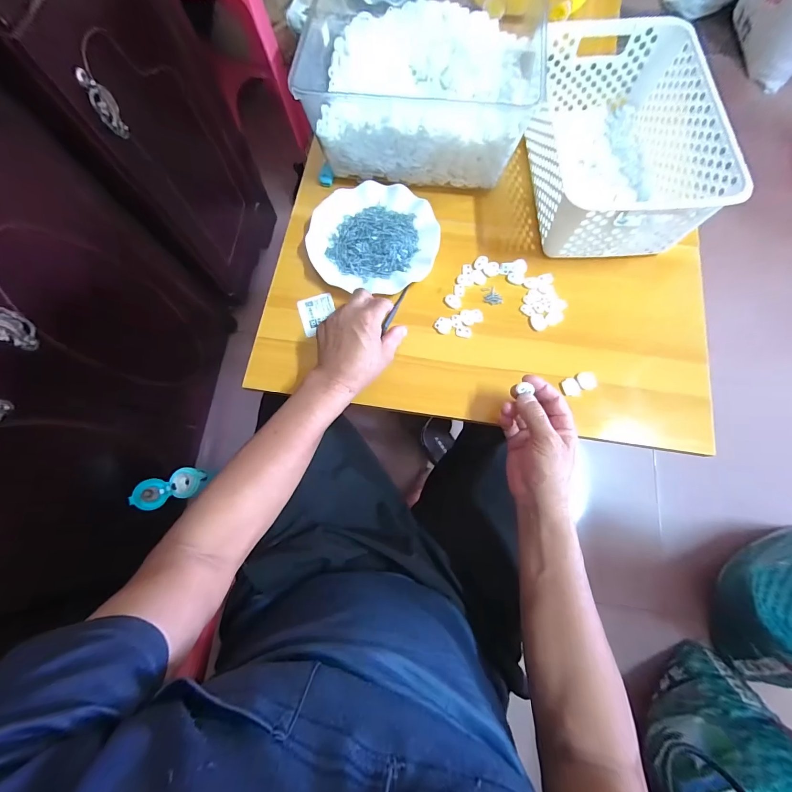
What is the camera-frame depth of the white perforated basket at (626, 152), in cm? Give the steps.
Edges: (639, 18), (639, 256)
Physical size across the view ≈ 33.0 cm
Size in pixels = 256 − 18 = 238 px
Focal length ≈ 350 px
Distance from the camera = focal length × physical size ÷ size in pixels = 350 × 33.0 ÷ 238 = 48.5 cm
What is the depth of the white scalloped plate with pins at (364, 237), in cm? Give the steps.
Edges: (305, 237), (441, 237)
Physical size across the view ≈ 19.6 cm
Size in pixels = 441 − 305 = 136 px
Distance from the camera = focal length × physical size ÷ size in pixels = 350 × 19.6 ÷ 136 = 50.4 cm
